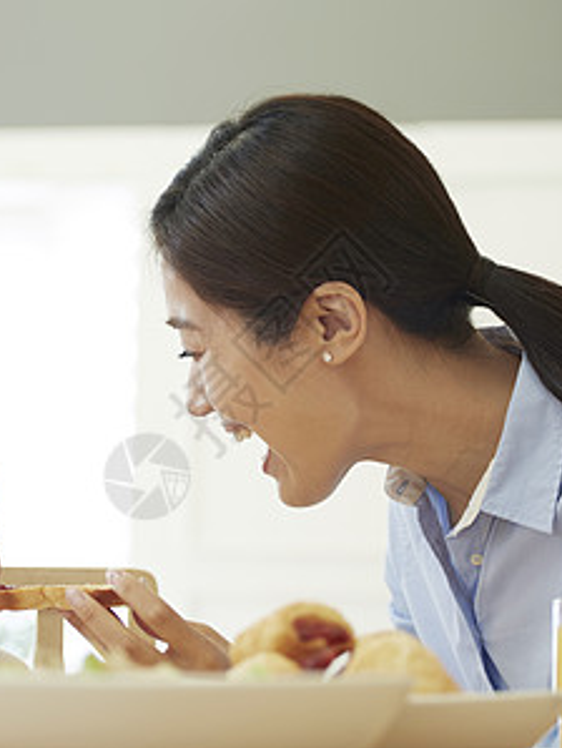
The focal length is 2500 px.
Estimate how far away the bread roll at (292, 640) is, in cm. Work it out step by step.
Opposite edges: (236, 636), (354, 646)
Real size ≈ 6.6 cm
Size in the image = √((354 − 236)² + (646 − 636)²) = 118 px
Distance = focal length × real size ÷ size in the image = 2500 × 6.6 ÷ 118 = 139.8 cm
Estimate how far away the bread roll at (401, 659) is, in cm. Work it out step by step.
Opposite edges: (348, 661), (459, 689)
Real size ≈ 6.3 cm
Size in the image = √((459 − 348)² + (689 − 661)²) = 114 px
Distance = focal length × real size ÷ size in the image = 2500 × 6.3 ÷ 114 = 138.2 cm
